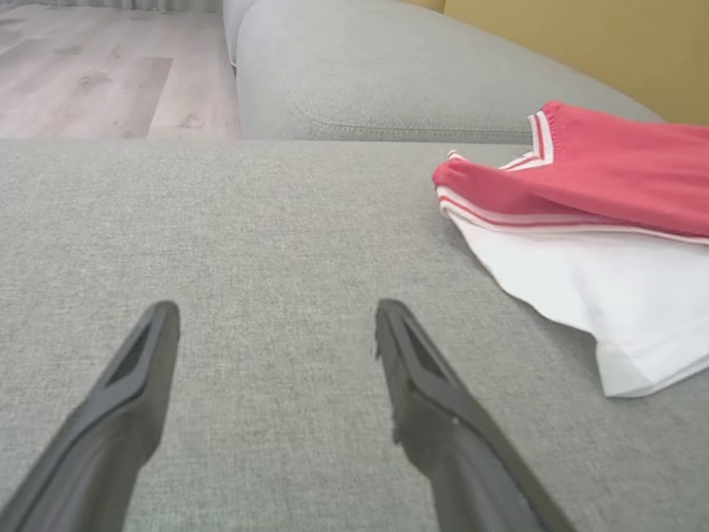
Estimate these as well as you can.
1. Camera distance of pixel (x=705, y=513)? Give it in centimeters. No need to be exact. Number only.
17
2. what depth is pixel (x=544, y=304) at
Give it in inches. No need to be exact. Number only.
9
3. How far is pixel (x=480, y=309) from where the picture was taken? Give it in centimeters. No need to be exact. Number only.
23
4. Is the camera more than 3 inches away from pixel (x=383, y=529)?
yes
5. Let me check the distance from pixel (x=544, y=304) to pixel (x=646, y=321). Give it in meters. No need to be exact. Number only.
0.04
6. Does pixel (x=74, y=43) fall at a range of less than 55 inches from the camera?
no
